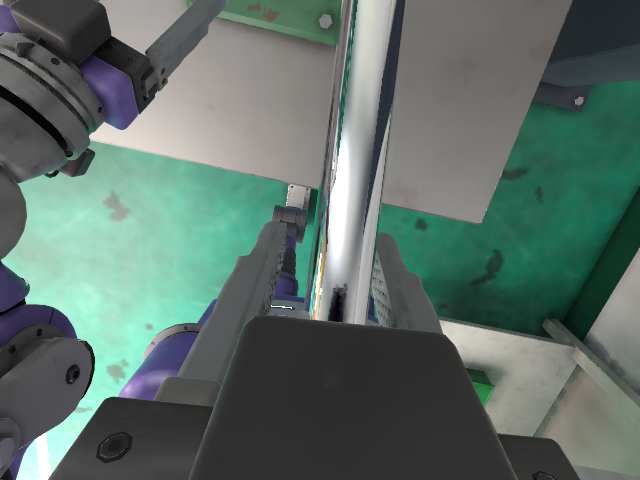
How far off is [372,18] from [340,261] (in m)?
0.055

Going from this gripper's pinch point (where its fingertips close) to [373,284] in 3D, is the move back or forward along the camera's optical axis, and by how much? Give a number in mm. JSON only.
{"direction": "back", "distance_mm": 22}

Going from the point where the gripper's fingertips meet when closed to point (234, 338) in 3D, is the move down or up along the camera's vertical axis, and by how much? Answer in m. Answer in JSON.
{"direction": "down", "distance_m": 0.025}

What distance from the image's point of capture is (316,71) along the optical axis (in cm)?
43.2

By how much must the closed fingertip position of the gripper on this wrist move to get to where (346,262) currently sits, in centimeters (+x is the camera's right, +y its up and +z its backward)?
(0.2, -0.4, 9.2)

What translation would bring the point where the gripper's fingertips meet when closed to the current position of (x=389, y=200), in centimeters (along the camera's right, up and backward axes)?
(9.6, 5.8, -32.1)

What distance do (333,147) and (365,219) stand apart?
0.018 meters

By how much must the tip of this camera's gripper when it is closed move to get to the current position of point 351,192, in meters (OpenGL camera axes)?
(0.003, 0.012, 0.092)

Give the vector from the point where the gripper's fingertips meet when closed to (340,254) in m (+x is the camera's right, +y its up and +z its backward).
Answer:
(0.001, -0.002, 0.092)

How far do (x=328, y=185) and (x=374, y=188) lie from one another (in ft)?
0.035

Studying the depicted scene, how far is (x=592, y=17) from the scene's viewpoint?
78.4 cm

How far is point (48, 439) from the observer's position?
1.860 metres

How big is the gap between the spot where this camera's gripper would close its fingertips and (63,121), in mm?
166

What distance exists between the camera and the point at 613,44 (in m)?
0.707

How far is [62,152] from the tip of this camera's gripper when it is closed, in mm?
168

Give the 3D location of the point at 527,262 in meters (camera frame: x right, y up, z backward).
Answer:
(0.857, -0.093, -1.407)

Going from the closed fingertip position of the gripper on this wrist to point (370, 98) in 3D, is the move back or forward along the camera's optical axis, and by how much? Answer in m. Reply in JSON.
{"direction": "back", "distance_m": 0.091}

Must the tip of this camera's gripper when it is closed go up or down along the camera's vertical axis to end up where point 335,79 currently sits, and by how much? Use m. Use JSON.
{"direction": "up", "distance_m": 0.039}

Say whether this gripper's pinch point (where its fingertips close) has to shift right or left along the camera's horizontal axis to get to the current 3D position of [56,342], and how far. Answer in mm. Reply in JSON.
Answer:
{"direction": "left", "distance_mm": 150}

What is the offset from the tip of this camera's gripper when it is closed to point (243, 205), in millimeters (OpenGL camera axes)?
(-307, 138, -1181)
